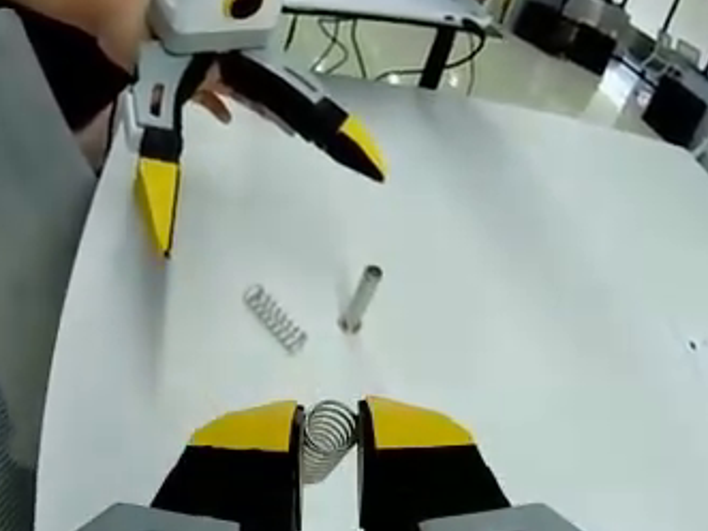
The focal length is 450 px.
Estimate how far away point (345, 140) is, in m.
0.299
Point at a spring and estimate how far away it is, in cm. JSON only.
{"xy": [262, 305], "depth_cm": 30.0}
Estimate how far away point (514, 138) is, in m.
0.609
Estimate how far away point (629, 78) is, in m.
4.300
